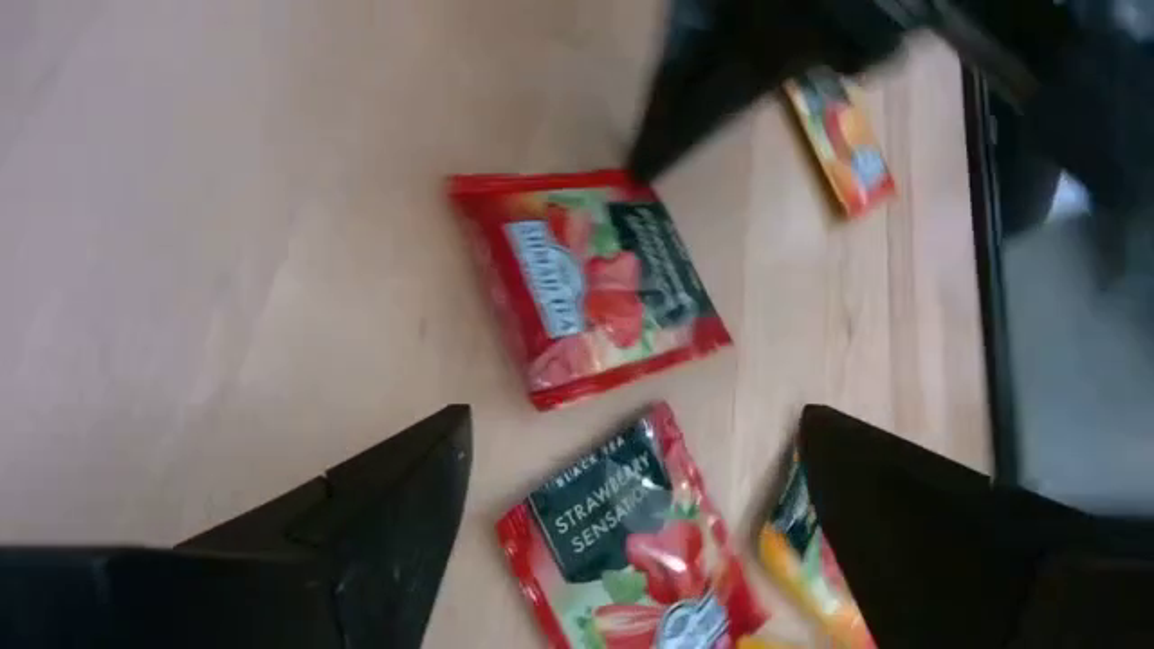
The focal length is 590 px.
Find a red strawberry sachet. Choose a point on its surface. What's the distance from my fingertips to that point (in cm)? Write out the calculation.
Where the fingertips would meet: at (636, 432), depth ≈ 11.0 cm
Red strawberry sachet: at (606, 314), depth ≈ 16.7 cm
Forward = object depth − fingertip depth = 16.7 − 11.0 = 5.7 cm
Right of the fingertips ≈ -0.3 cm
Down from the fingertips ≈ -2.3 cm
Distance = √(forward² + right² + down²) = √(5.7² + (-0.3)² + (-2.3)²) = 6.2 cm
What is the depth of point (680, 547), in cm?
16.3
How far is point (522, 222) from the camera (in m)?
0.158
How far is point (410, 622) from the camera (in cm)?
7.9
